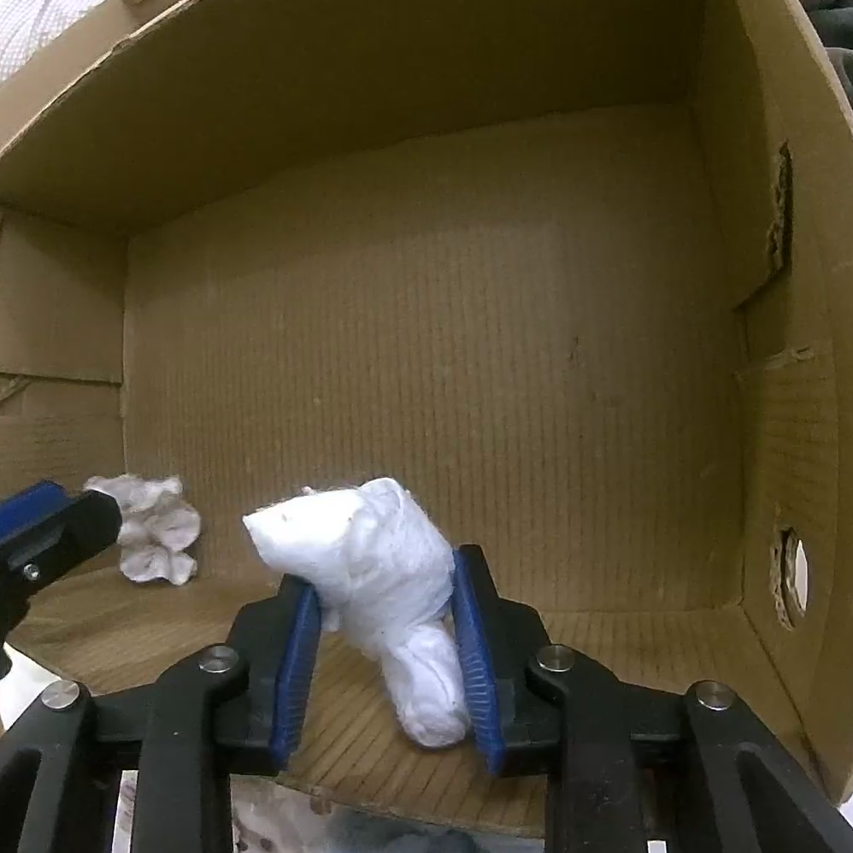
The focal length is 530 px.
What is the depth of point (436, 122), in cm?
16.6
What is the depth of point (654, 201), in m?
0.14
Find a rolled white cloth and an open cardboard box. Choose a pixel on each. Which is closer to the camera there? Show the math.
Rolled white cloth: pixel (388, 580), depth ~ 10.2 cm
Open cardboard box: pixel (824, 367), depth ~ 7.3 cm
Comparison: 7.3 < 10.2
Closer to the camera: open cardboard box
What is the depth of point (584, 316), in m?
0.16
